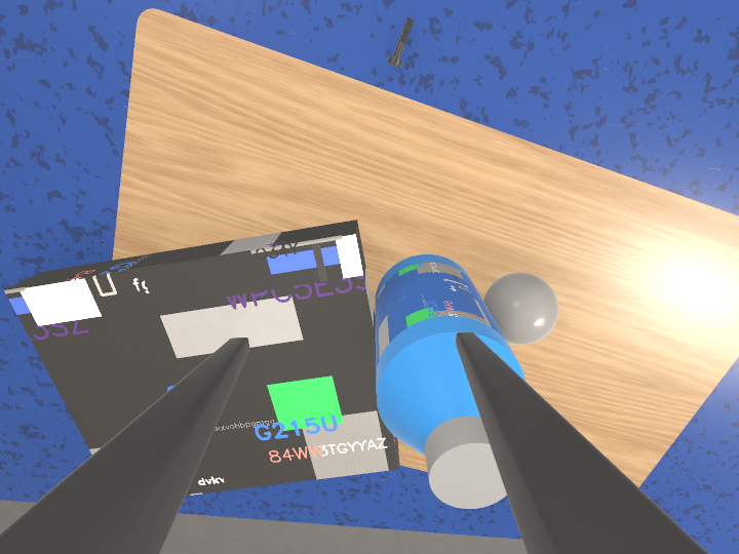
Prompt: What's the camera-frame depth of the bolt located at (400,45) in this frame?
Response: The camera sees the bolt located at (400,45) at a depth of 215 mm.

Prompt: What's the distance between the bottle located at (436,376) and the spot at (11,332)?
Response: The bottle located at (436,376) and the spot at (11,332) are 294 mm apart.

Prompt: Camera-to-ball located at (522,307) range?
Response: In this image, the depth of the ball located at (522,307) is roughly 231 mm.

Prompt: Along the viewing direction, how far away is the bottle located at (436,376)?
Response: In camera coordinates, the bottle located at (436,376) has a depth of 163 mm.

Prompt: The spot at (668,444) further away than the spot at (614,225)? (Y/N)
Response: Y.

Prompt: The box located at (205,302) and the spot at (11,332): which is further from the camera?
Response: Between the box located at (205,302) and the spot at (11,332), the greater distance from the camera belongs to the spot at (11,332).

